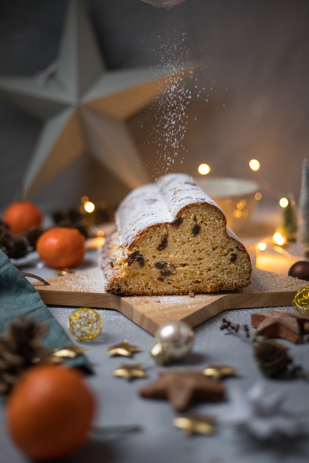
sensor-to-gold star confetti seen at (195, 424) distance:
38.7 centimetres
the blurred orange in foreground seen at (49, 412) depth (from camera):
35.8 centimetres
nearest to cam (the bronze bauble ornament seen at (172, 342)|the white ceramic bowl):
The bronze bauble ornament
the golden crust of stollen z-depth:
55.1 centimetres
